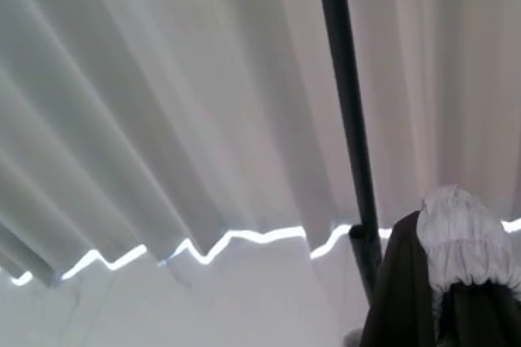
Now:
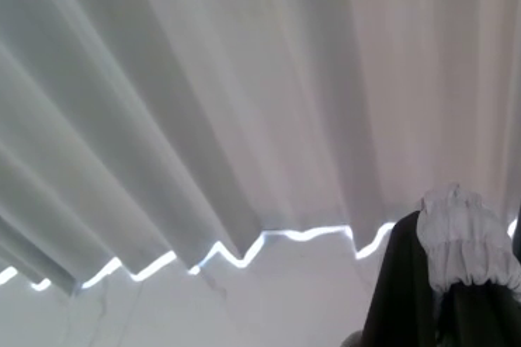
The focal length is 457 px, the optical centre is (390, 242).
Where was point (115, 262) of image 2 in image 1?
[93, 253]
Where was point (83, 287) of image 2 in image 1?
[62, 278]
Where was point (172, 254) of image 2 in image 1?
[143, 248]
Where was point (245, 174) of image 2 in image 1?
[207, 176]
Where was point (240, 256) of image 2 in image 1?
[204, 253]
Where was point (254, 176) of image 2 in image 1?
[216, 178]
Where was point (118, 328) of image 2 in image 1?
[89, 318]
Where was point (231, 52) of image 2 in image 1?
[187, 64]
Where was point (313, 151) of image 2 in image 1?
[267, 154]
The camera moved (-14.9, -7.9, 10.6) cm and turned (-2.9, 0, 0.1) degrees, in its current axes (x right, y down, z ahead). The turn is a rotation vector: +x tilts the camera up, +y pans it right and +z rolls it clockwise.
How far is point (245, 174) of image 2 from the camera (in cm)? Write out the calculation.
Same point in image 1: (207, 176)
Lens distortion: small
Without the rotation = (207, 176) rotated by (2.9, 0, -0.1) degrees = (205, 153)
Parallax in x = 205 − 245 = -40 px
Pixels from centre = 205 − 390 = -185 px
Depth = (focal length × move right − pixels from centre × move ahead) ÷ parallax = (457 × (-14.9) − (-185) × 10.6) ÷ (-40) = (-6809.3 − (-1961)) ÷ (-40) = -4848.3 ÷ (-40) = 121.2 cm
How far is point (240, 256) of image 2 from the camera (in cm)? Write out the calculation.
Same point in image 1: (204, 253)
Lens distortion: small
Without the rotation = (204, 253) rotated by (2.9, 0, -0.1) degrees = (204, 230)
Parallax in x = 204 − 240 = -36 px
Pixels from centre = 204 − 390 = -186 px
Depth = (focal length × move right − pixels from centre × move ahead) ÷ parallax = (457 × (-14.9) − (-186) × 10.6) ÷ (-36) = (-6809.3 − (-1971.6)) ÷ (-36) = -4837.7 ÷ (-36) = 134.4 cm
